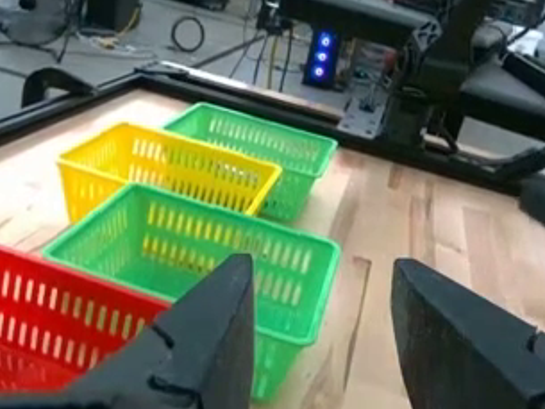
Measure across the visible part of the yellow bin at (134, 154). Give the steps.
Physical span ≈ 19.3 cm
Edge pixels: (62, 174), (276, 164)
Span in the image = √((276 − 62)² + (174 − 164)²) = 214 px
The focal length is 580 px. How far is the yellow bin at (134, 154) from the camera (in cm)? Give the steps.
Distance = focal length × physical span / span in the image = 580 × 19.3 / 214 = 52.3 cm
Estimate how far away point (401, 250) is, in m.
0.620
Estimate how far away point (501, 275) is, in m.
0.610
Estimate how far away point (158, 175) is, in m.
0.569
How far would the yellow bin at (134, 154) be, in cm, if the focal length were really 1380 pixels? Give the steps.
Distance = focal length × physical span / span in the image = 1380 × 19.3 / 214 = 124.5 cm
